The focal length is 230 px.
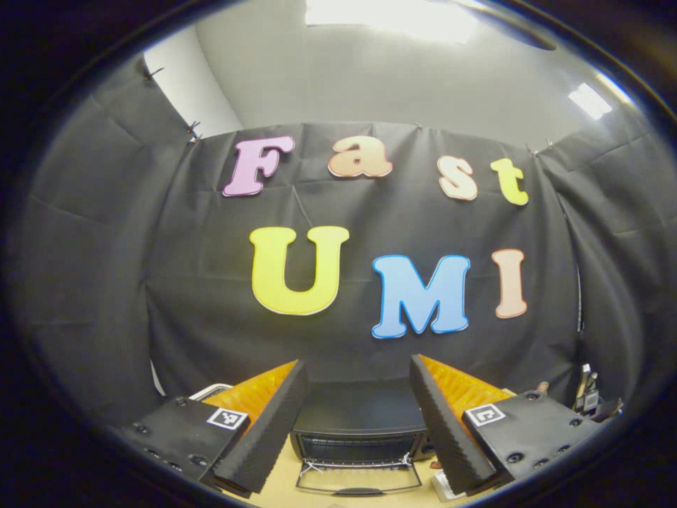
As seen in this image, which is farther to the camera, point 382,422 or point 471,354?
point 471,354

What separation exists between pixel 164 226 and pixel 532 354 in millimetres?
1741

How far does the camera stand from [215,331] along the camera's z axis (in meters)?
0.69

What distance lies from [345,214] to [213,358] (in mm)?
797

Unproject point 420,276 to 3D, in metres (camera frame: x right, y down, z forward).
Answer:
(0.281, 0.086, 0.733)

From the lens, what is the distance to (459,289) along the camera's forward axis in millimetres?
710

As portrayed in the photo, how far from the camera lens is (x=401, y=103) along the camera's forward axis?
1739mm

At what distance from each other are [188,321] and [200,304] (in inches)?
4.10

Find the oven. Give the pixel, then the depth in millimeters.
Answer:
(356,427), 346 millimeters

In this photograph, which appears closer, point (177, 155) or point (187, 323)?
point (187, 323)

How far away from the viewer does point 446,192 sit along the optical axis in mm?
791

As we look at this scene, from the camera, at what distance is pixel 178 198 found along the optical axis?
818 mm

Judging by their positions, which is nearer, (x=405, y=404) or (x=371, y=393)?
(x=405, y=404)

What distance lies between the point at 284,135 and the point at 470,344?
1261 millimetres

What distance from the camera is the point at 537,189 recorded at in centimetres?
75.7

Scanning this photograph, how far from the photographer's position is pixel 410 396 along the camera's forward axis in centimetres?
48.1

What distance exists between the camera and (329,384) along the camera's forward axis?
0.66m

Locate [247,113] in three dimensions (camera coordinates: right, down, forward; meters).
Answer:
(-1.083, -1.835, 1.961)
